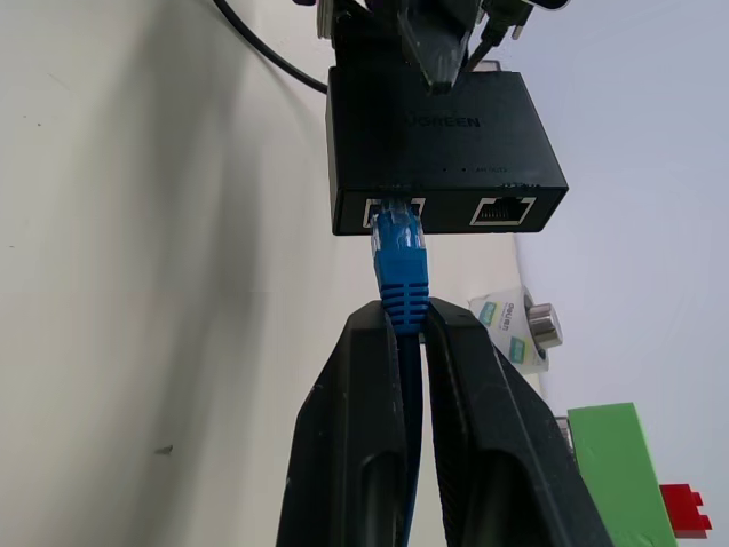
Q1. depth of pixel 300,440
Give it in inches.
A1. 2.5 inches

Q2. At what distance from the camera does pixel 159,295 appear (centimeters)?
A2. 16.2 centimeters

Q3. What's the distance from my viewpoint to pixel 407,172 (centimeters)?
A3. 11.4 centimeters

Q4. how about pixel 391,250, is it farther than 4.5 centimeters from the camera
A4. yes

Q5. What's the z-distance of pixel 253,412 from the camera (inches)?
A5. 7.3 inches

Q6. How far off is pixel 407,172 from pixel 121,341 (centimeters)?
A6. 10.6 centimeters

